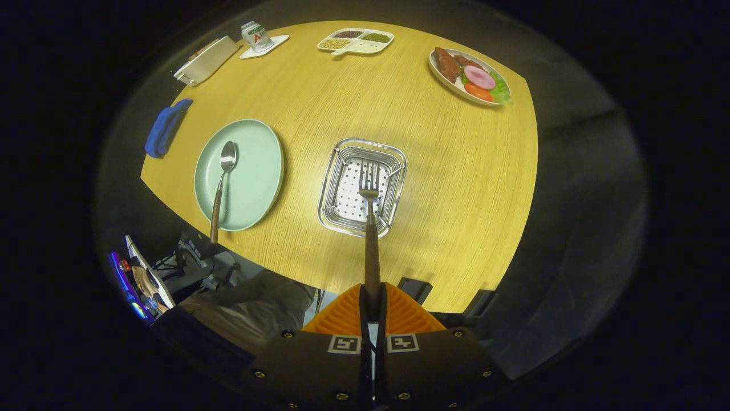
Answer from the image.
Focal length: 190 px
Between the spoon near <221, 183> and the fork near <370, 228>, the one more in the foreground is the fork.
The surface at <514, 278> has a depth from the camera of 12 inches.
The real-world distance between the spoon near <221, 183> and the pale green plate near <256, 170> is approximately 3 inches.
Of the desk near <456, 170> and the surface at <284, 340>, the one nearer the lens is the surface at <284, 340>.
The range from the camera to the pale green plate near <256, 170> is 11 inches.
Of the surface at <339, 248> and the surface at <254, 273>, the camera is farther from the surface at <254, 273>.
